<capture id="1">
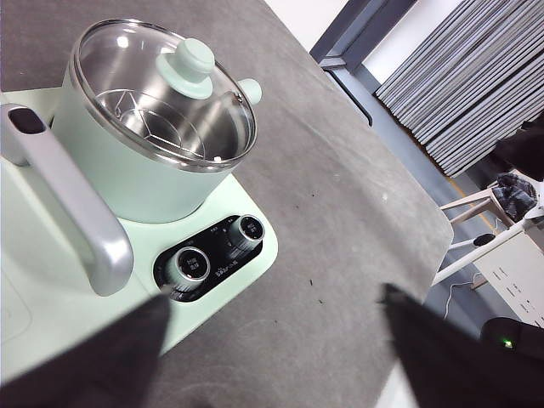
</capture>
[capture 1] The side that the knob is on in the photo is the left.
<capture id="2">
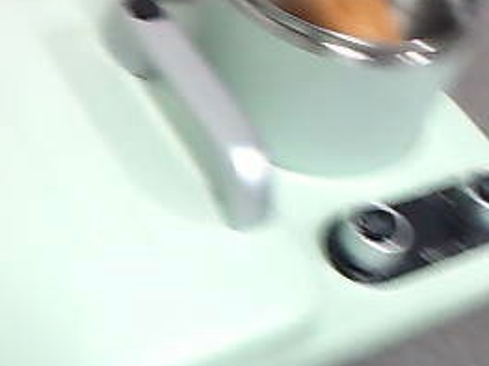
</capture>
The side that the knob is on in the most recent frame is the right.
